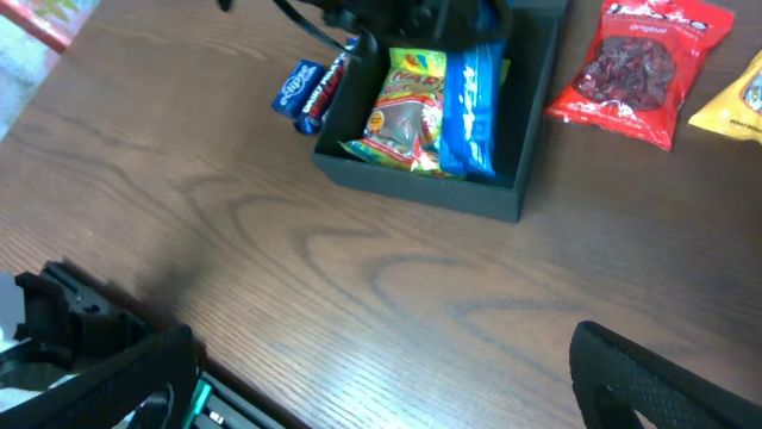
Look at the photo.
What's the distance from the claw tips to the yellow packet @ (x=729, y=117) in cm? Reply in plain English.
Around 39.9 cm to the yellow packet @ (x=729, y=117).
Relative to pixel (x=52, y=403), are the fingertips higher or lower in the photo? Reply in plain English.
In the photo, the fingertips appear higher than pixel (x=52, y=403).
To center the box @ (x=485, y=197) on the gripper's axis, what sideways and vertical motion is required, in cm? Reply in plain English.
It's 9.0 cm to the right and 5.3 cm down.
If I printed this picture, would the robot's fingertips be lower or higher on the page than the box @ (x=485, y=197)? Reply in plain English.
The robot's fingertips are lower in the picture.
